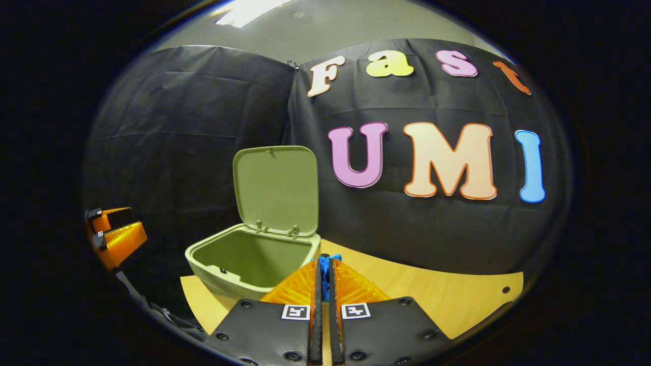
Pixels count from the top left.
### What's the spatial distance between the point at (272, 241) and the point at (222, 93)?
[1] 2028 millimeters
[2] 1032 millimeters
2

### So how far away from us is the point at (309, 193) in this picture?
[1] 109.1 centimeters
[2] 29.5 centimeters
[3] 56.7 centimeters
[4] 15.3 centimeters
2

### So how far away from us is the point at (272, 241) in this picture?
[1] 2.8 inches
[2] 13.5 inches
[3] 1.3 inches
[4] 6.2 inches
2

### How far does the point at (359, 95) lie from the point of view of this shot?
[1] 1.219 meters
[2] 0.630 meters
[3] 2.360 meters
2

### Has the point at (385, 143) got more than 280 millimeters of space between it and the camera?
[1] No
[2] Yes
2

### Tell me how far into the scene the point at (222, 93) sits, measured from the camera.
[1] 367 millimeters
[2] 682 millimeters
2

